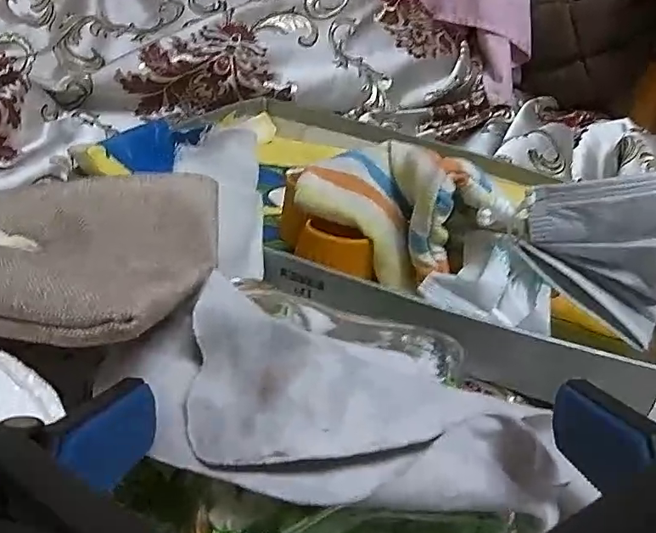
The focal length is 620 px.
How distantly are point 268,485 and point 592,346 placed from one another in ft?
0.68

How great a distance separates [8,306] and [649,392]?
271mm

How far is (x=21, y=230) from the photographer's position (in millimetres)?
216

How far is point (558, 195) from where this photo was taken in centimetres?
30.1

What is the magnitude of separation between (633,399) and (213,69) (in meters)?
0.47

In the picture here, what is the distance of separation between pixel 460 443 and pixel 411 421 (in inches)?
0.53

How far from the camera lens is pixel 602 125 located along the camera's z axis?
627mm

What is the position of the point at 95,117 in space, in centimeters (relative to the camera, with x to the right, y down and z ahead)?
(-21.9, -13.7, 55.3)

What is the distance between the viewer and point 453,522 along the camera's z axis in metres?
0.16

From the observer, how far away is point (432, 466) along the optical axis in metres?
0.14

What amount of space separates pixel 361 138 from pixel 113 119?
232 mm

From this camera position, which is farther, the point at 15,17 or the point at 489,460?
the point at 15,17

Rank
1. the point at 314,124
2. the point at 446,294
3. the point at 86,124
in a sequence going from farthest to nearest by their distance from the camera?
the point at 314,124 → the point at 86,124 → the point at 446,294

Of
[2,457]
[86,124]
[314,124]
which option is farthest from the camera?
[314,124]

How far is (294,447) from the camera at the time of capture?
145 millimetres

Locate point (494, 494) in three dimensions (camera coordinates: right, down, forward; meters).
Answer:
(0.041, 0.058, 0.148)

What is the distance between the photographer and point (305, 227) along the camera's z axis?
32.8cm

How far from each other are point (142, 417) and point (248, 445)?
0.112ft

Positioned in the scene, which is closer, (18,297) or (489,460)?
(489,460)

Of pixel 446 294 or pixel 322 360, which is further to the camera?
pixel 446 294

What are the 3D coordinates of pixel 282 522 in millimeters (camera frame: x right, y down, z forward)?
(-12, 64, 148)

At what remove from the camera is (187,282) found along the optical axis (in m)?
0.19

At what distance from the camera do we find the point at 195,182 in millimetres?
244
